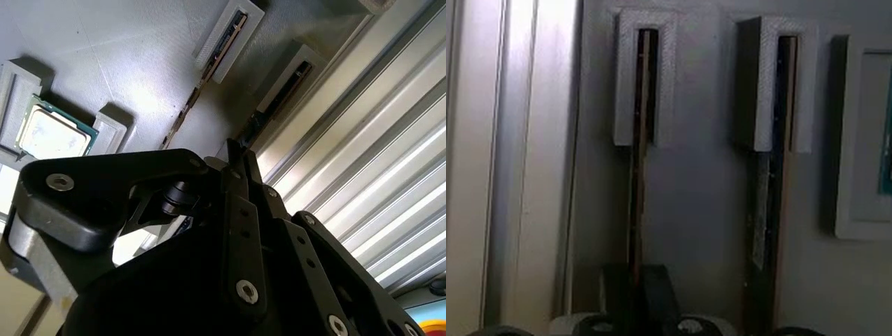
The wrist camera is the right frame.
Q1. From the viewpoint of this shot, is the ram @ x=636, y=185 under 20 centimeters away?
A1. Yes

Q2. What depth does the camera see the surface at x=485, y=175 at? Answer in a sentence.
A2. Seen from the camera, the surface at x=485, y=175 lies at a depth of 17 centimeters.

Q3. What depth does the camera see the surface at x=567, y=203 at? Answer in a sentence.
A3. From the viewpoint of this photo, the surface at x=567, y=203 is 18 centimeters away.

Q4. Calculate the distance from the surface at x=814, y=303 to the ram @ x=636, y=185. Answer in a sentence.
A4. The surface at x=814, y=303 and the ram @ x=636, y=185 are 7 centimeters apart.

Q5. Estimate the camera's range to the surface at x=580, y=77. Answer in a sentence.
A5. The scene depth at the surface at x=580, y=77 is 17 centimeters.

